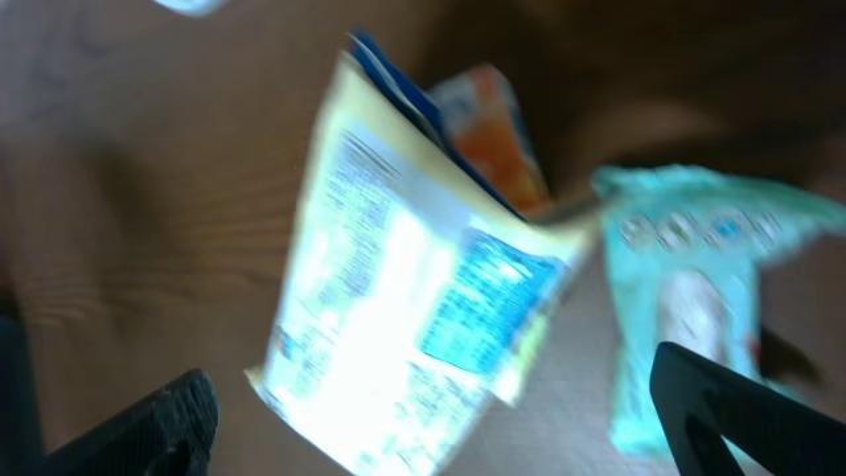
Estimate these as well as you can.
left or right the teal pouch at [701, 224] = right
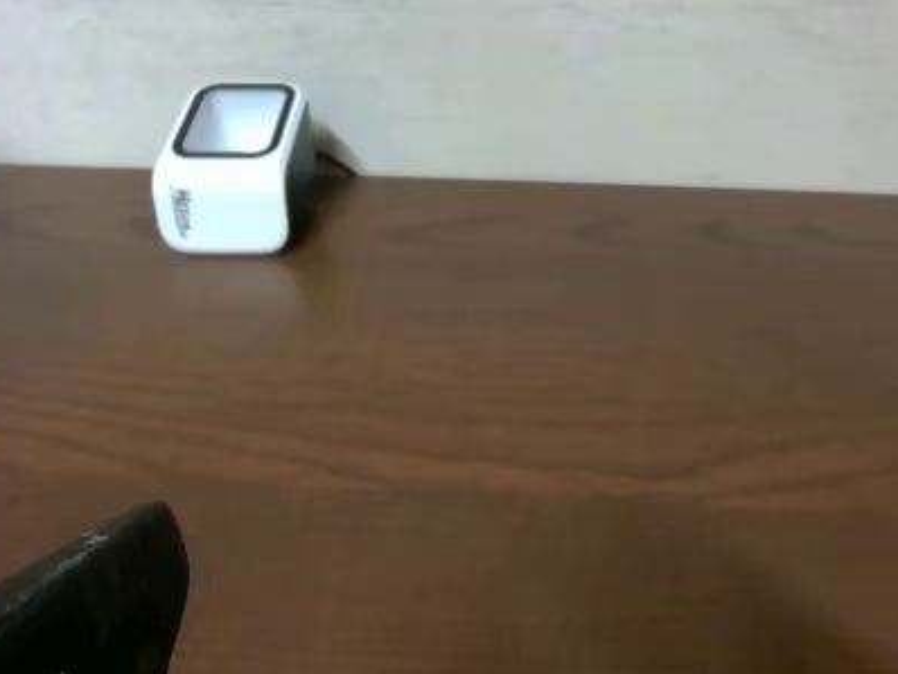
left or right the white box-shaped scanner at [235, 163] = left
